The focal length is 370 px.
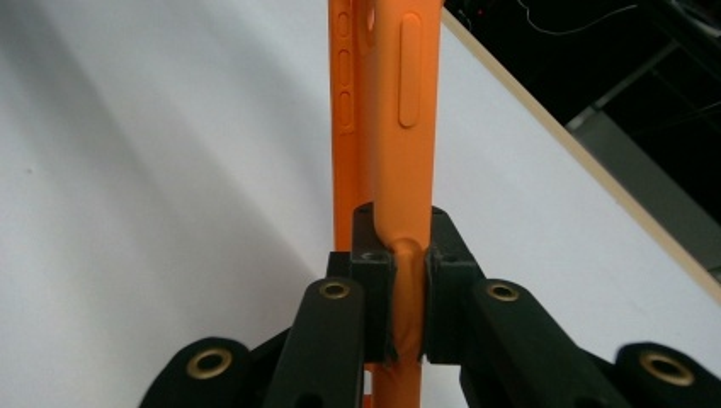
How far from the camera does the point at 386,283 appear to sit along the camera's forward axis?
74mm

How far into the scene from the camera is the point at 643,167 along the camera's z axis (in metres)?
1.343

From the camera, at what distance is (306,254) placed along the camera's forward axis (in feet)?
0.561

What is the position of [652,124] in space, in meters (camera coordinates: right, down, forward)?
(1.012, -0.274, 1.273)

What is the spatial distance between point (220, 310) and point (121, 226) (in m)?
0.050

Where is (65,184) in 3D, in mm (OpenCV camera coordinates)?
(-114, -8, 142)

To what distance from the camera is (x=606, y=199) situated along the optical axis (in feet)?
1.092

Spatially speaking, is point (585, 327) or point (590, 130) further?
point (590, 130)

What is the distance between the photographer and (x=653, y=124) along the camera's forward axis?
4.167 ft

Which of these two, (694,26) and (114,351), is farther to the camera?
(694,26)

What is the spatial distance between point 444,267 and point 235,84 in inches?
7.12

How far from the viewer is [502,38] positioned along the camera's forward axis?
1.394 m

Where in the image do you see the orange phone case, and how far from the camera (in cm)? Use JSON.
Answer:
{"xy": [386, 102], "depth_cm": 7.0}

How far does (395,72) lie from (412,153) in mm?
16

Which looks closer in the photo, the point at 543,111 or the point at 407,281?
the point at 407,281

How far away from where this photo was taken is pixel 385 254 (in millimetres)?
76

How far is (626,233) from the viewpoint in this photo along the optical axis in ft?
1.030
